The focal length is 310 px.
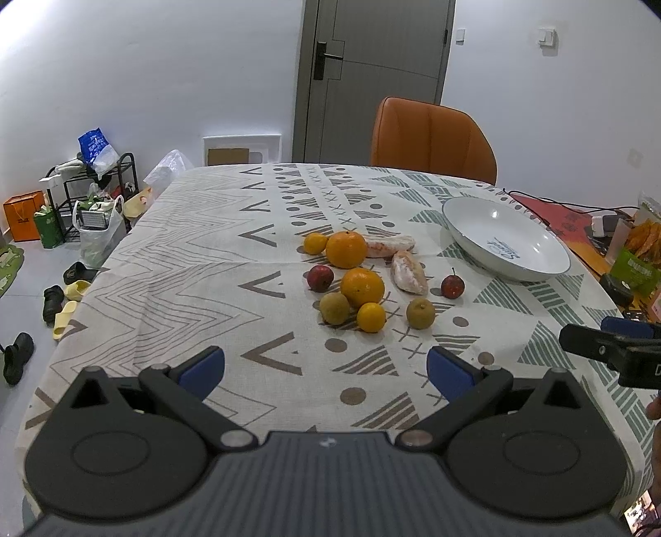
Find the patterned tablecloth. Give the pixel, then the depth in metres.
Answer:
(198, 264), 0.303 metres

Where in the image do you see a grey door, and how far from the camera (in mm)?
(374, 74), 1490 mm

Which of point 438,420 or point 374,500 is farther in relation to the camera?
point 438,420

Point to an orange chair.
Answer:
(431,142)

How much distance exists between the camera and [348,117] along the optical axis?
1.633 meters

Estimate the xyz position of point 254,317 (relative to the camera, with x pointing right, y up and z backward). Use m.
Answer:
(-0.062, -0.035, -0.253)

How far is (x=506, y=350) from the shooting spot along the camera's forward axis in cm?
24.5

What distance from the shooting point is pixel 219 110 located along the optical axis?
1.484 meters

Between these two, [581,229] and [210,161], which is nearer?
[581,229]

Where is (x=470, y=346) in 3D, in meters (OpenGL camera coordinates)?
(0.127, -0.063, -0.248)

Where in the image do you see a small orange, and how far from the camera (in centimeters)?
(315,243), 33.3 centimeters

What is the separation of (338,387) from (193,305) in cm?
14.6

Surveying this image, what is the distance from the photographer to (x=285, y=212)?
0.404 metres

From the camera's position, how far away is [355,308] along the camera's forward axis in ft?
0.901

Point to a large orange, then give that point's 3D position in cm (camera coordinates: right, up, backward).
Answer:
(362, 287), at (3.0, -1.0, -26.3)

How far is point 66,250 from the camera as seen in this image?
1445 millimetres

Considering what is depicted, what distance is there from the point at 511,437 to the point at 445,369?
0.204 ft

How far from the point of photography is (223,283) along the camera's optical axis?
0.928ft

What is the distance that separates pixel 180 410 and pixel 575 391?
111 mm

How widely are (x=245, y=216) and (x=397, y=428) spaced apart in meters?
0.315

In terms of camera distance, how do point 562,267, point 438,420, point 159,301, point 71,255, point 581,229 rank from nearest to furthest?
point 438,420 → point 159,301 → point 562,267 → point 581,229 → point 71,255

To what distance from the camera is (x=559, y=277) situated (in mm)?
363
